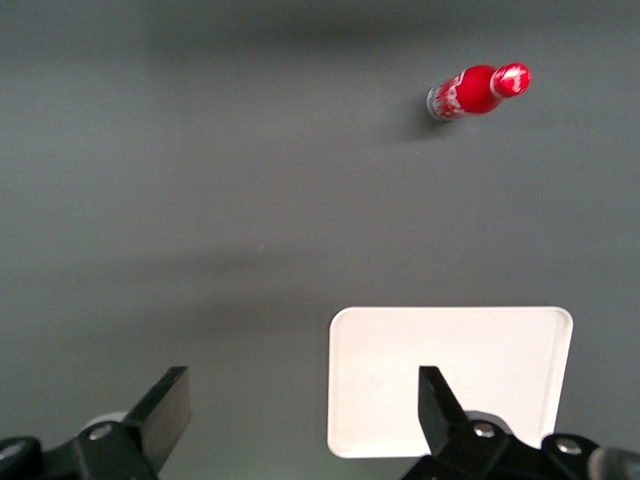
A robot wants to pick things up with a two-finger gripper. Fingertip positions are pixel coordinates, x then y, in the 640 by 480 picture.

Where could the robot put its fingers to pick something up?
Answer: [[486, 61], [500, 113]]

